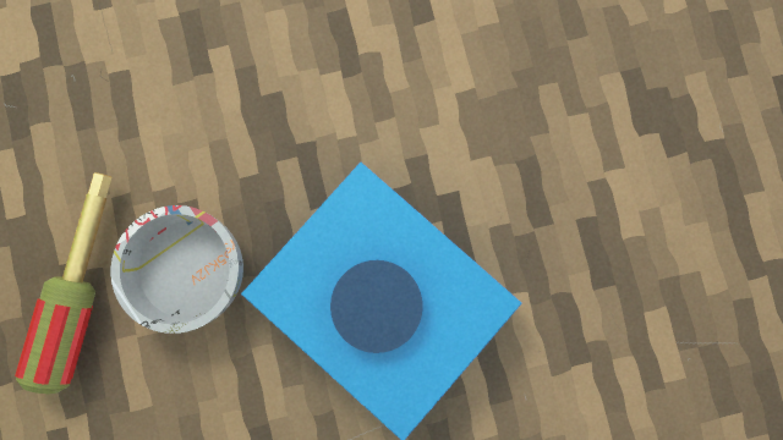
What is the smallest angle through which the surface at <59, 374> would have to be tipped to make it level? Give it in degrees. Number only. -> 52
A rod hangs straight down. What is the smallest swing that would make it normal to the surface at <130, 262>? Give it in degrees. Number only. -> 83
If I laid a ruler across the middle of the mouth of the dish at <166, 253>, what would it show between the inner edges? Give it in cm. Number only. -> 5
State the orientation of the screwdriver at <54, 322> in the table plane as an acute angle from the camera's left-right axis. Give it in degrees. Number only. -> 77
